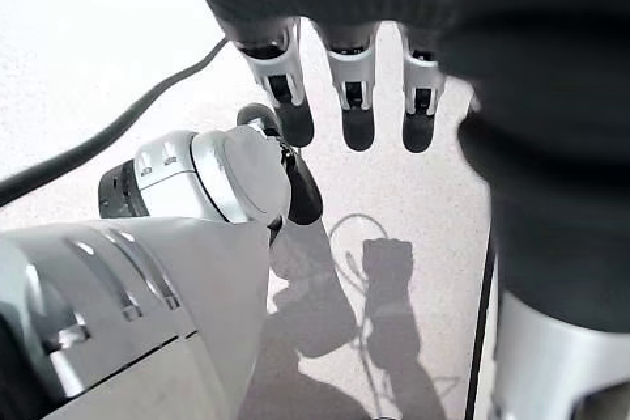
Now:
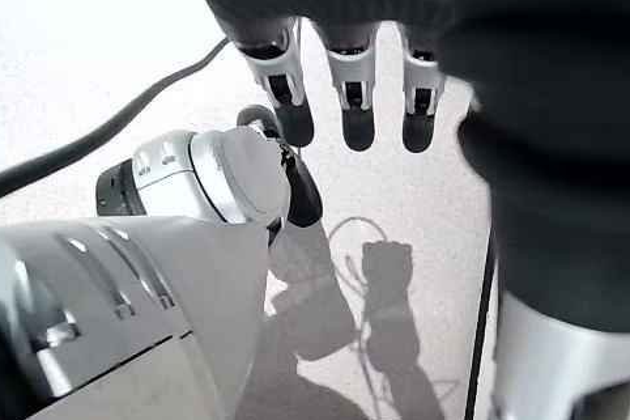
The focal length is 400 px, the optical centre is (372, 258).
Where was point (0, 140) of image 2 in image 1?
[1, 140]
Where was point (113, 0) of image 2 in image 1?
out of view
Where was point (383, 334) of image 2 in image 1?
[384, 331]
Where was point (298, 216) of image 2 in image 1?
[299, 214]
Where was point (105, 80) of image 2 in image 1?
[105, 79]
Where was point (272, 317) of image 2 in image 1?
[273, 315]
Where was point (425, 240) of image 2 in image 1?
[425, 237]
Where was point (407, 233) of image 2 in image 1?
[407, 230]
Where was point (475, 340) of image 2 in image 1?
[475, 338]
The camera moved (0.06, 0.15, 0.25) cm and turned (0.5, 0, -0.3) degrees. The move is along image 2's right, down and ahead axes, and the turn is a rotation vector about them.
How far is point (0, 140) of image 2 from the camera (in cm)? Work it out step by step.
In image 1: (1, 140)
Lens distortion: too large to triangulate
Depth ≈ 55.3 cm
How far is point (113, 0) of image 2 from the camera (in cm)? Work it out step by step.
In image 1: out of view, so can't triangulate
Depth ≈ 54.9 cm
